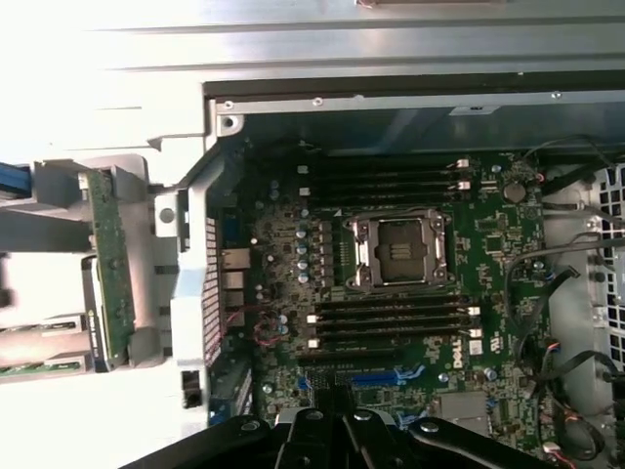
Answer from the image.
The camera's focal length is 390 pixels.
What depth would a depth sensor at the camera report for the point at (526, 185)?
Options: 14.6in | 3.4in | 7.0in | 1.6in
14.6in
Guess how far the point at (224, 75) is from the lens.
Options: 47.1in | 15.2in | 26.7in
15.2in
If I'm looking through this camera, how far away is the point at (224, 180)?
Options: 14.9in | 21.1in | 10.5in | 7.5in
10.5in
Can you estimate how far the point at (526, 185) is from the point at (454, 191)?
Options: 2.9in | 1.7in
2.9in
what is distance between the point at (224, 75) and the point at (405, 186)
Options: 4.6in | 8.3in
8.3in
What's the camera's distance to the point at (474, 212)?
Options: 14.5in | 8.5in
14.5in
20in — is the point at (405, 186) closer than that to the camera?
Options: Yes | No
Yes
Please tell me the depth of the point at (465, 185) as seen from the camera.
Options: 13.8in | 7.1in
13.8in
